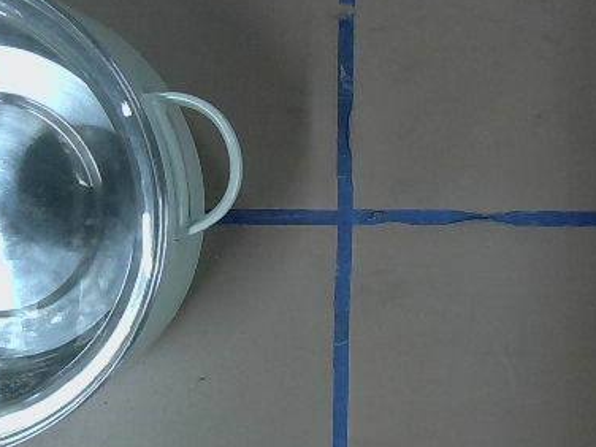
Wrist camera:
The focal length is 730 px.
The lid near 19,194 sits 42.6 centimetres from the camera.
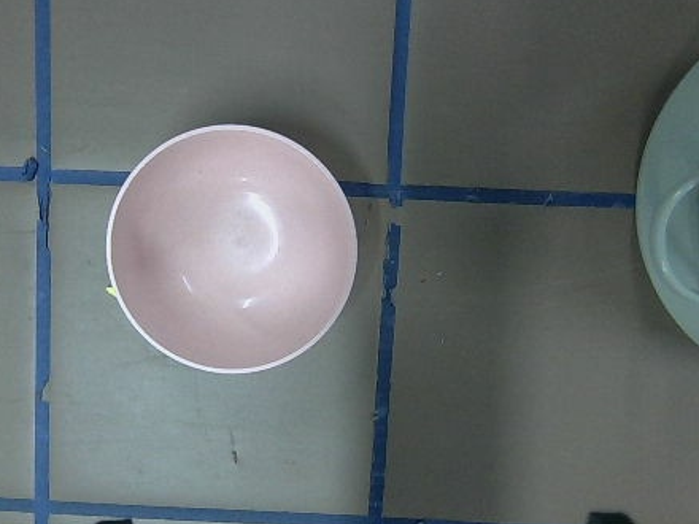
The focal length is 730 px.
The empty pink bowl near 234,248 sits 49.5 centimetres from the camera.
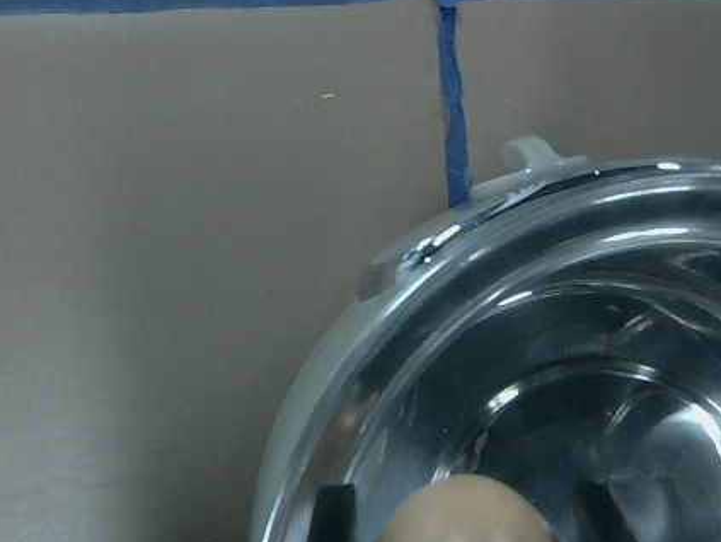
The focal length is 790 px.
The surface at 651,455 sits 29.1 centimetres from the camera.
